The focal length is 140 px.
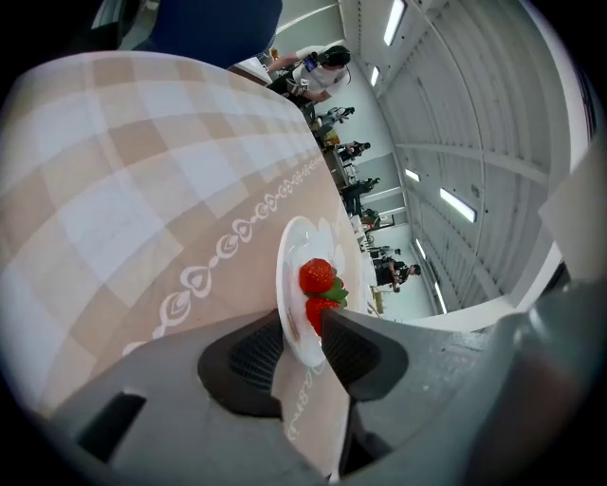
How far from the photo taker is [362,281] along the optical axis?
447 mm

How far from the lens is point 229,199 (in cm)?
10.2

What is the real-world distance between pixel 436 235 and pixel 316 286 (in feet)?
16.756

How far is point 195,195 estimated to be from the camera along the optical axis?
79 millimetres

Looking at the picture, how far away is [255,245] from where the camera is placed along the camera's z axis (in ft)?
0.382

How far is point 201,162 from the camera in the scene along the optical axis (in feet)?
0.275

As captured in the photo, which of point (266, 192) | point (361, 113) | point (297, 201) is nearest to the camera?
point (266, 192)

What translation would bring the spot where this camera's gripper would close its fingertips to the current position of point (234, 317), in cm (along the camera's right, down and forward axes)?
(-5.5, -0.1, -2.6)

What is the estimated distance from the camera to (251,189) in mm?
125

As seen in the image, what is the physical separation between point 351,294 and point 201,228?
0.320 metres

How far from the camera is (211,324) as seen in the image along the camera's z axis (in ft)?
0.229

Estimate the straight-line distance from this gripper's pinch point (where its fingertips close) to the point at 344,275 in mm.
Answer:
207

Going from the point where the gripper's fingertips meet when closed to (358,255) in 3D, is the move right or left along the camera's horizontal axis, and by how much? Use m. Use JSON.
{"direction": "right", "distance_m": 0.180}

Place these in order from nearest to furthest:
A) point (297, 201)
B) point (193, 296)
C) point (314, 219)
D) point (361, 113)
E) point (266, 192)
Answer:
point (193, 296) < point (266, 192) < point (297, 201) < point (314, 219) < point (361, 113)

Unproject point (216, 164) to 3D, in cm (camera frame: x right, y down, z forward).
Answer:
(-6.9, -6.0, 9.5)

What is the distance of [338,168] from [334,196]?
2863 mm

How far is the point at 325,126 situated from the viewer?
117.97 inches

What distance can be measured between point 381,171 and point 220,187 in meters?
5.645

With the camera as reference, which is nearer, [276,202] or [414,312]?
[276,202]

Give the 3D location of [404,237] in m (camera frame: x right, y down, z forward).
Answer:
(3.496, -0.094, 4.391)

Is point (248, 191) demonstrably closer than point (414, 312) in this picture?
Yes

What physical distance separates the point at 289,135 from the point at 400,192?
17.689ft

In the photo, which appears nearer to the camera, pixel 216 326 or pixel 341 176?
pixel 216 326

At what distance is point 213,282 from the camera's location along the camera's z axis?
7.9 centimetres

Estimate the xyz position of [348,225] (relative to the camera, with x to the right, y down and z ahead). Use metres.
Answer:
(0.139, -0.047, 0.436)

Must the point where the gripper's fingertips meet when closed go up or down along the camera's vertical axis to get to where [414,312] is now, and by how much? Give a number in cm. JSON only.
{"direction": "down", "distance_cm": 231.0}

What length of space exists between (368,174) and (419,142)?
6.769 feet
